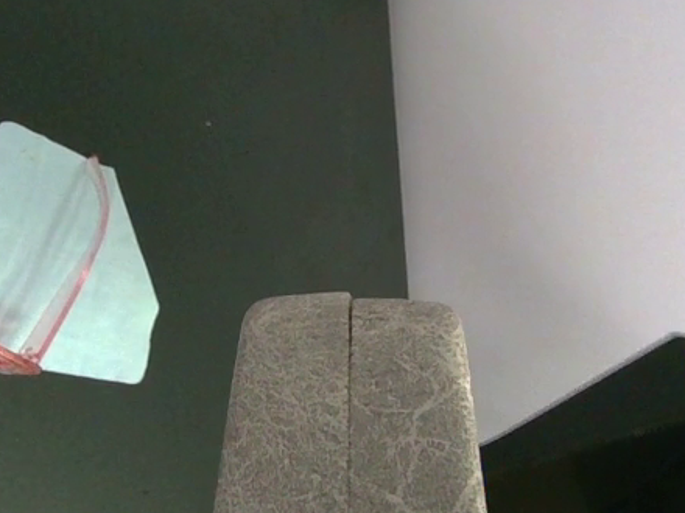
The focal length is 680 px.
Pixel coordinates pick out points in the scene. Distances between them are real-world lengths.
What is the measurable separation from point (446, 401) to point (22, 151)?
37.0cm

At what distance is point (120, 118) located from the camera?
459 mm

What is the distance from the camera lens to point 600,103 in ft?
2.595

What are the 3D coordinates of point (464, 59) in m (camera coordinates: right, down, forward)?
(0.161, -0.259, 0.879)

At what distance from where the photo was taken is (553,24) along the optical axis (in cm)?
82.2

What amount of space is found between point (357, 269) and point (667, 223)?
350 mm

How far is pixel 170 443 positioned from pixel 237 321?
113 mm

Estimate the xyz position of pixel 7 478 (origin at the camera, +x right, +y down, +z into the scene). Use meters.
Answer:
(-0.180, 0.119, 0.368)

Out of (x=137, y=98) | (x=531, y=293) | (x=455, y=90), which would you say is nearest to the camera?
(x=137, y=98)

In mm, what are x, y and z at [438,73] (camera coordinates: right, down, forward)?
(128, -245, 896)

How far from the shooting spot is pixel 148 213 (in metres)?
0.475

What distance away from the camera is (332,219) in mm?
695

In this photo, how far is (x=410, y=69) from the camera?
0.916 metres

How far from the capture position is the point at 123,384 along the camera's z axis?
441 mm

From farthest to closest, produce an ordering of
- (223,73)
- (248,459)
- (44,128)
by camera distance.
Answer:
(223,73), (44,128), (248,459)

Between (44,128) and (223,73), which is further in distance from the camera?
(223,73)

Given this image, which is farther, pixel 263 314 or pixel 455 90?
pixel 455 90

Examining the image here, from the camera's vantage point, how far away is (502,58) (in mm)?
853

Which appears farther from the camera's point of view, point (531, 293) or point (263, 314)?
point (531, 293)

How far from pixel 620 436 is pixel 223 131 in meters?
0.458

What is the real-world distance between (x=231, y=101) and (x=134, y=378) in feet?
0.803

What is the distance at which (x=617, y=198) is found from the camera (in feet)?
2.547

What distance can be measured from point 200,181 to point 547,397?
19.82 inches
